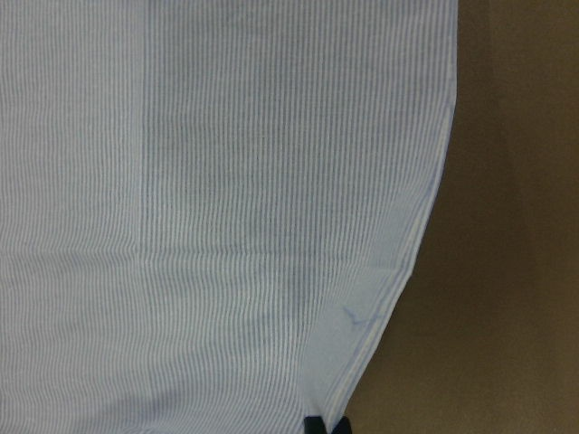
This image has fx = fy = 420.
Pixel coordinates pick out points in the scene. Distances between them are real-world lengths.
how far the point at column 128, row 330 from the point at column 50, row 250
0.064 m.
How far back from the lens is the point at column 120, row 16?
0.219 m.
How far does the camera sit from the point at column 460, row 183?
0.197 m.
How far away from the viewer does the point at column 384, row 278 sit?
0.196 m.
Camera-wise, the point at column 50, row 250 or the point at column 485, row 117, which is closer?
The point at column 485, row 117.
Tell me whether the point at column 128, row 330 is closer to the camera than the point at column 336, row 410.
No.
